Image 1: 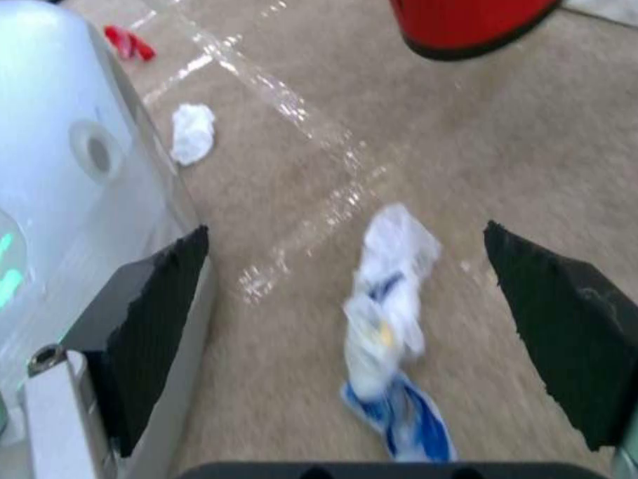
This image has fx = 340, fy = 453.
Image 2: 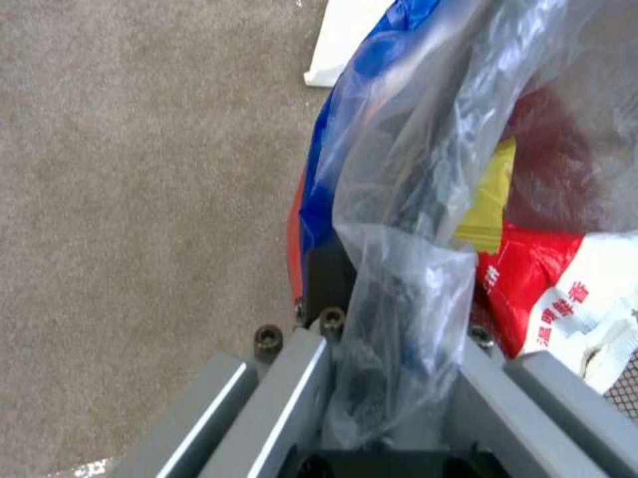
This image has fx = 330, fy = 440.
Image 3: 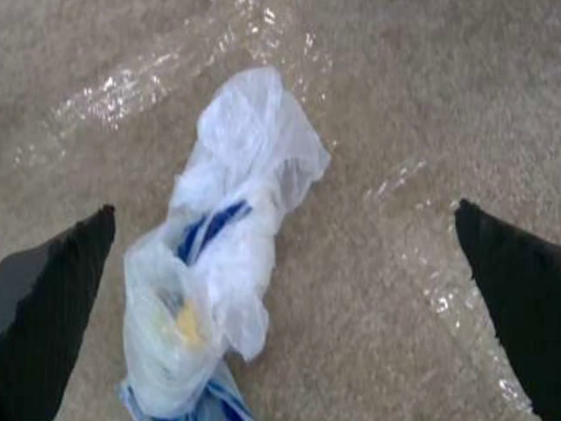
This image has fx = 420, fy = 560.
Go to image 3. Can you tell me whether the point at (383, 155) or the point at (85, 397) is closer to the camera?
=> It's the point at (85, 397).
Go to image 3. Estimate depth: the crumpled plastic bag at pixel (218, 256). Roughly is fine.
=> Its depth is about 18 cm.
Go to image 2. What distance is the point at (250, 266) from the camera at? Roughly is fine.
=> Approximately 41 cm.
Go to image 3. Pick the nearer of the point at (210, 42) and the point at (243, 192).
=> The point at (243, 192) is in front.
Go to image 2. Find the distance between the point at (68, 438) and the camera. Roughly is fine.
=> Approximately 36 cm.
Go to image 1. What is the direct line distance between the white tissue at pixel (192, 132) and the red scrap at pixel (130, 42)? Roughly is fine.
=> It's about 60 cm.
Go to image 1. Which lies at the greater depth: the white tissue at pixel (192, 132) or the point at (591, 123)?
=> The white tissue at pixel (192, 132) is further.
